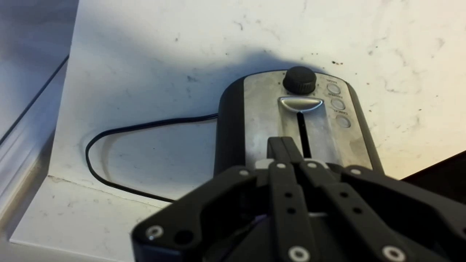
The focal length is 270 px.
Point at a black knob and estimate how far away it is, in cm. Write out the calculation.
Position in the image: (300, 80)
Edge pixels: (284, 78), (315, 82)
Span in the image = √((315 − 284)² + (82 − 78)²) = 31 px
Actual span ≈ 2.7 cm
Depth = focal length × actual span ÷ span in the image = 270 × 2.7 ÷ 31 = 23.5 cm
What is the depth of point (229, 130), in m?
0.233
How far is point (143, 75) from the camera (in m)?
0.294
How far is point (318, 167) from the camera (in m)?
0.128
